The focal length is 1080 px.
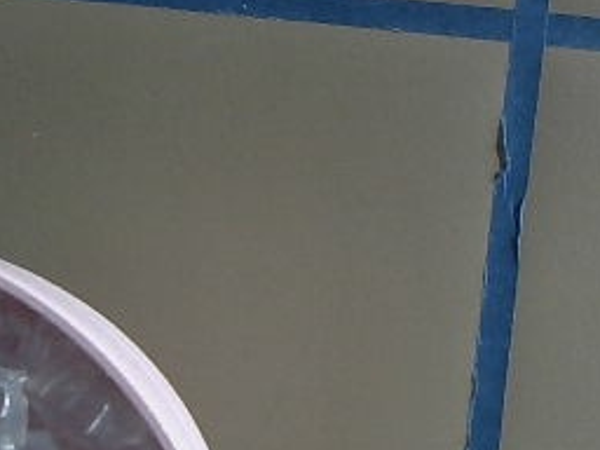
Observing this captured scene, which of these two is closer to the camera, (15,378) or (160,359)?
(15,378)

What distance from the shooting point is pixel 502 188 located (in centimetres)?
32.7

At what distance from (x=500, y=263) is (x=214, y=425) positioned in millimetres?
102

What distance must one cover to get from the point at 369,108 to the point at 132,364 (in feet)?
0.38

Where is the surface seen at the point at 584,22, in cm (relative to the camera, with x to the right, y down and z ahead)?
(8.6, -6.1, 31.9)

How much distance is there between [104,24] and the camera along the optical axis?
34.3 centimetres

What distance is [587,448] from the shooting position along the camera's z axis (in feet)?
1.08

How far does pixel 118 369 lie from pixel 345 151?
0.12m

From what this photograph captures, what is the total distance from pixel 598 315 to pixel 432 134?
0.07 metres

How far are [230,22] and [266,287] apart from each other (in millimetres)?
83

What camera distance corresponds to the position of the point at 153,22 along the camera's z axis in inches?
13.40

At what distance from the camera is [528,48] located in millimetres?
322

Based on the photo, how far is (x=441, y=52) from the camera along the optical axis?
32.7 cm

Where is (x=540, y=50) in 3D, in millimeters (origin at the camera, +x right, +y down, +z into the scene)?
(73, -53, 322)

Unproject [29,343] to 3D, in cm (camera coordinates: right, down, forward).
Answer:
(-7.2, 3.1, 30.1)

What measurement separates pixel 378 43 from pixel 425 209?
0.175 feet

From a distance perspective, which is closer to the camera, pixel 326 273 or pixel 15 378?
pixel 15 378

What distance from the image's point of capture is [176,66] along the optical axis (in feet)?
1.12

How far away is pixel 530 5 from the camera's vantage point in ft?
1.05

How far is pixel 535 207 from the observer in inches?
12.82
